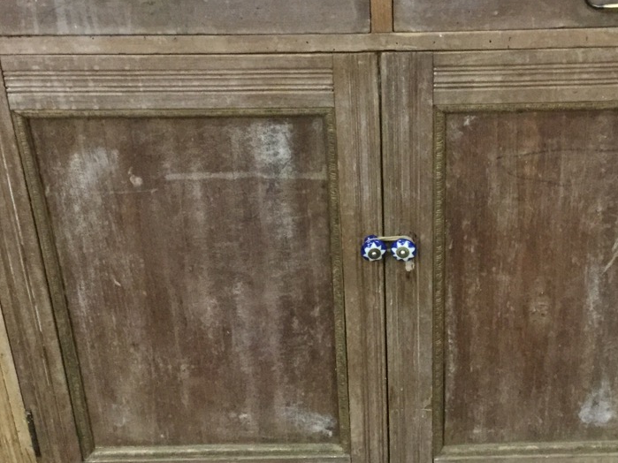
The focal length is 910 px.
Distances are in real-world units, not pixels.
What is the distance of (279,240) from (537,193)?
0.36 m

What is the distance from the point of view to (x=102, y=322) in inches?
53.3

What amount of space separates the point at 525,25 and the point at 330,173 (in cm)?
32

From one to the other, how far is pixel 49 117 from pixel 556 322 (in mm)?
750

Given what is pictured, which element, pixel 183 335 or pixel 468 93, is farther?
pixel 183 335

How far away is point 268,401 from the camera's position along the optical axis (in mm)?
1395

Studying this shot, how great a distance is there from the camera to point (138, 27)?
1.13 m

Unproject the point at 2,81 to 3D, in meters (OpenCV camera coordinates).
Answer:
(-0.39, -0.19, 1.18)

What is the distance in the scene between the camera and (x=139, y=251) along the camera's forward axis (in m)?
1.29

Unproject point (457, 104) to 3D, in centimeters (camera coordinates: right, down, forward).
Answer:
(19, -16, 115)

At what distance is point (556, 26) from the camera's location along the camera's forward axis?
1086 millimetres

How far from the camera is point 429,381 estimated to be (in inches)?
53.1

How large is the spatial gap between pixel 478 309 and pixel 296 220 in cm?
29

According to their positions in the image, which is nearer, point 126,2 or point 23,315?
point 126,2

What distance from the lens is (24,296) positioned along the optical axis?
133 centimetres

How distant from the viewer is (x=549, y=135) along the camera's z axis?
1162 millimetres

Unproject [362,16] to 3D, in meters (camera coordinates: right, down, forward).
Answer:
(0.07, -0.26, 1.10)

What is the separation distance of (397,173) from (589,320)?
0.36m

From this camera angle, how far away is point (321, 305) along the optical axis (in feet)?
4.31

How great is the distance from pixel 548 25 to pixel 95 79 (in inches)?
22.4

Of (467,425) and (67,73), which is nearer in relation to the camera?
(67,73)
